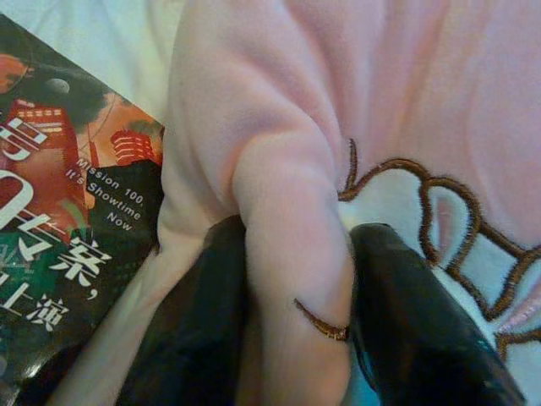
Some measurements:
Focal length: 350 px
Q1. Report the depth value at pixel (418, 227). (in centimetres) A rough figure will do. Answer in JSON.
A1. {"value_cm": 9}

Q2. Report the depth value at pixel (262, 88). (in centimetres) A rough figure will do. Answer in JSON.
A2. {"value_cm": 9}

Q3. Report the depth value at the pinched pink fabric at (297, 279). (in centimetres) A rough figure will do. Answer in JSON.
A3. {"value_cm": 7}

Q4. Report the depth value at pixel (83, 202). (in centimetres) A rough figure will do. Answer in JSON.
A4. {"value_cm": 11}

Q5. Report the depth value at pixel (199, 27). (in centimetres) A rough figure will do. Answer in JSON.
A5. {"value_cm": 9}

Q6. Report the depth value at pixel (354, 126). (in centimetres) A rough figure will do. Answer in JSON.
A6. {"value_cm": 10}

